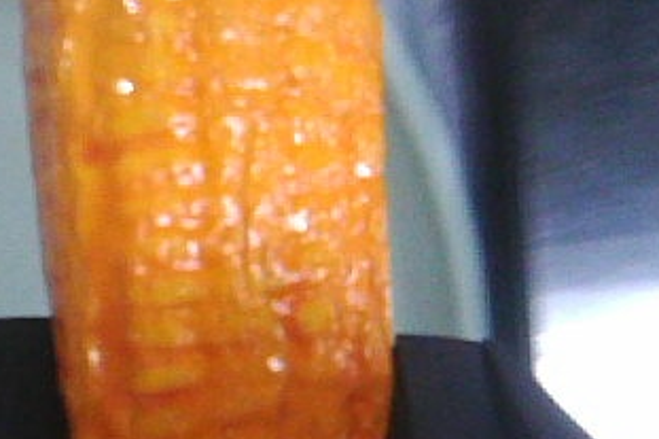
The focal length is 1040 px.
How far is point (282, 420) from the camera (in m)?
0.093
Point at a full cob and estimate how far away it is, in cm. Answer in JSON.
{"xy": [217, 198], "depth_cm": 9.0}
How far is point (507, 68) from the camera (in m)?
0.167
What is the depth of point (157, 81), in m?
0.090
